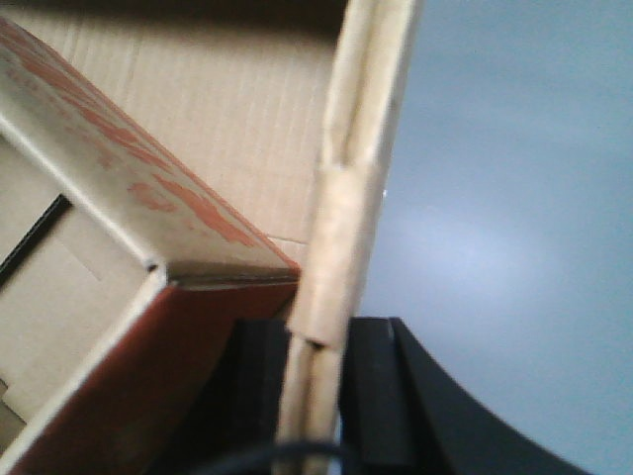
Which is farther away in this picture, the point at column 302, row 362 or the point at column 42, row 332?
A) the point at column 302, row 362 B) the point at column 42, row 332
B

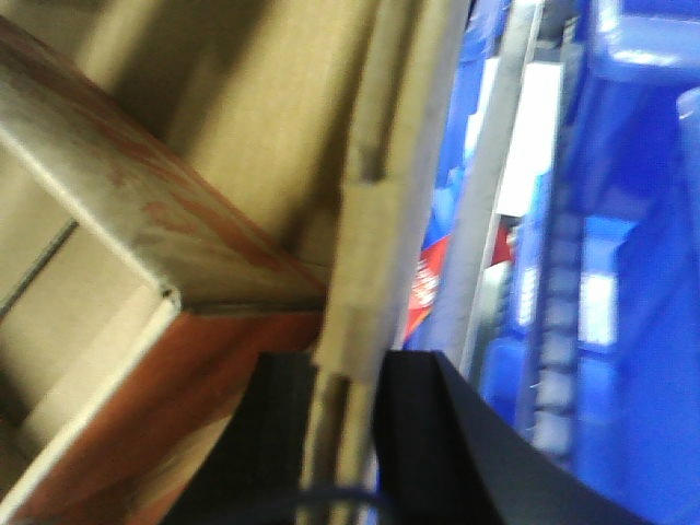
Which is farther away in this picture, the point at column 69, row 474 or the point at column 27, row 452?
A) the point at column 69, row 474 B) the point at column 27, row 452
B

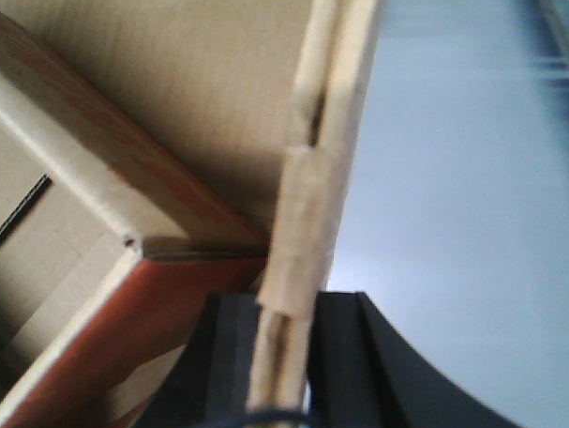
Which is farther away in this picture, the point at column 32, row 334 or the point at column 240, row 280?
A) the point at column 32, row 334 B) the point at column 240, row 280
A

